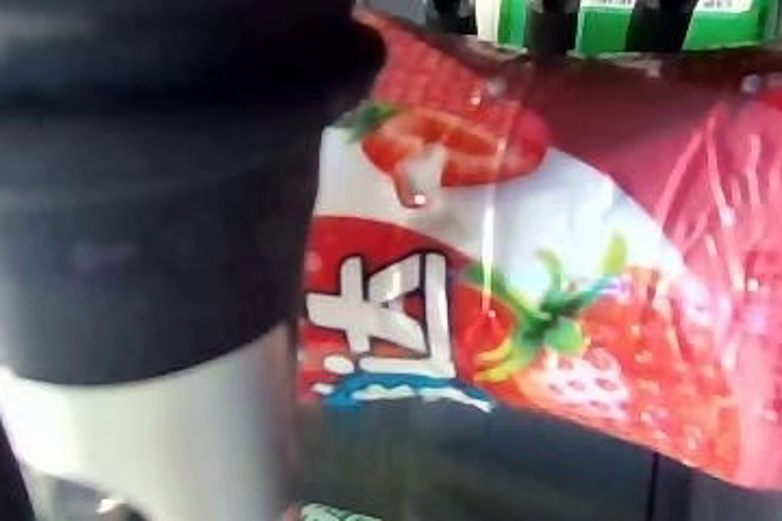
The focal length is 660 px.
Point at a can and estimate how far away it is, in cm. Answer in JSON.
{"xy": [617, 246], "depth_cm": 8.6}
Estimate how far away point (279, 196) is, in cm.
6.2
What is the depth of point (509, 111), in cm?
9.4
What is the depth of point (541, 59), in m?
0.097
